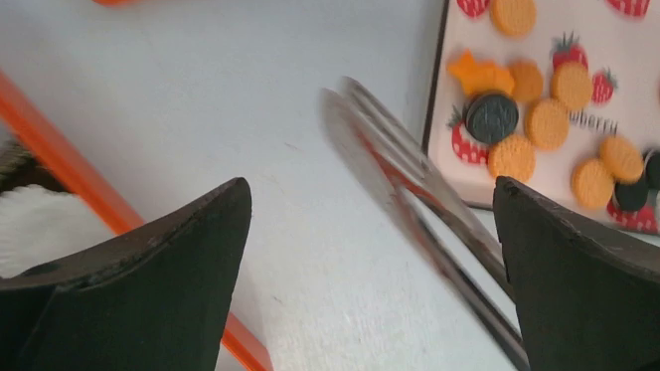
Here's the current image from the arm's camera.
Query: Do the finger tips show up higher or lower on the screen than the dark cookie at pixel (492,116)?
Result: lower
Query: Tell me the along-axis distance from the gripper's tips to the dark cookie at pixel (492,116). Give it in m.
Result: 0.158 meters
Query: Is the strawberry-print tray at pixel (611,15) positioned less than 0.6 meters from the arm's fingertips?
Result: yep
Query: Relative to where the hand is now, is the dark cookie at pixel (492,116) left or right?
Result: right
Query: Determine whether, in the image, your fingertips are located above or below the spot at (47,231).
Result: above
